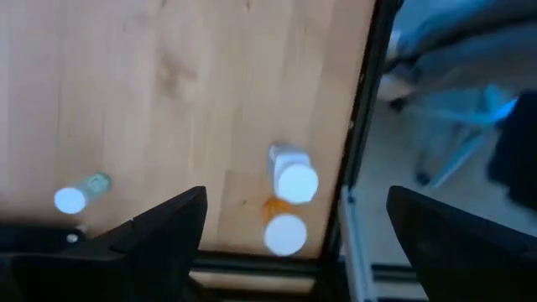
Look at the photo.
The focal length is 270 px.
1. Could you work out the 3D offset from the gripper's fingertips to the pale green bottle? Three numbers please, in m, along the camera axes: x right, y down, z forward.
[-0.191, 0.020, 0.145]
